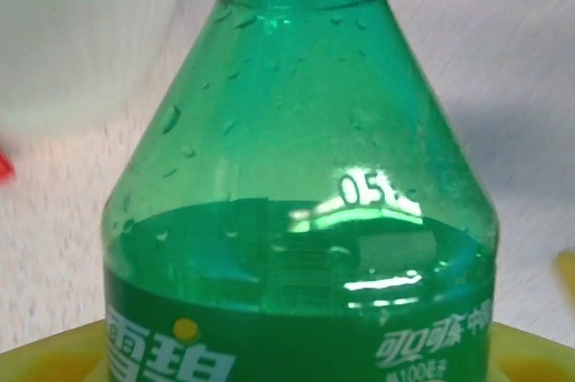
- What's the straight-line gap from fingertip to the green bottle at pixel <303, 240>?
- approx. 49 millimetres
